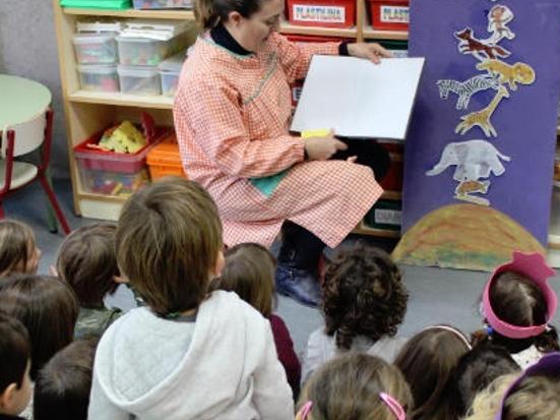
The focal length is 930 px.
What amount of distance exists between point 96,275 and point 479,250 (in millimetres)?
1625

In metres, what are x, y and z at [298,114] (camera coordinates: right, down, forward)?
(0.06, -0.31, 3.07)

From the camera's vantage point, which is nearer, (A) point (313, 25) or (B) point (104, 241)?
(B) point (104, 241)

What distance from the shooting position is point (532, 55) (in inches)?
119

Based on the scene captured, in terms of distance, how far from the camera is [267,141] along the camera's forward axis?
299cm

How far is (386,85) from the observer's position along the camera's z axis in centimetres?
303

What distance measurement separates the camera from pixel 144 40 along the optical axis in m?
3.55

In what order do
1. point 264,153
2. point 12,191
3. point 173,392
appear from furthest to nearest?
point 12,191 > point 264,153 > point 173,392

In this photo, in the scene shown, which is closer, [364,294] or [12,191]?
[364,294]

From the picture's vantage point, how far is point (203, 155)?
3.02 metres

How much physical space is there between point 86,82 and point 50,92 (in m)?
0.20

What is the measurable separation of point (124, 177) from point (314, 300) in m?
1.09

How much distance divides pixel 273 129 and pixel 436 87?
0.57 meters

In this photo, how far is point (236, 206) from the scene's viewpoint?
3.04 meters

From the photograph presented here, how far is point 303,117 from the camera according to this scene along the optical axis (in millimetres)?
3059

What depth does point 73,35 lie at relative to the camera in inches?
146

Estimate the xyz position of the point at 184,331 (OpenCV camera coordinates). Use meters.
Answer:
(-0.16, 0.20, 1.56)

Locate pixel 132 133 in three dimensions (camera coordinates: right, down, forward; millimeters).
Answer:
(-609, -315, 3845)

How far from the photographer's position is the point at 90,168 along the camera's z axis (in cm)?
385

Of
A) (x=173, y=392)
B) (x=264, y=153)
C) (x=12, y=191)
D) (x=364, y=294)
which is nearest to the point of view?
(x=173, y=392)

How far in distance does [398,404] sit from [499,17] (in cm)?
183

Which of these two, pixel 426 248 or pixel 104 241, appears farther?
pixel 426 248

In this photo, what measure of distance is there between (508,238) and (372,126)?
729 millimetres
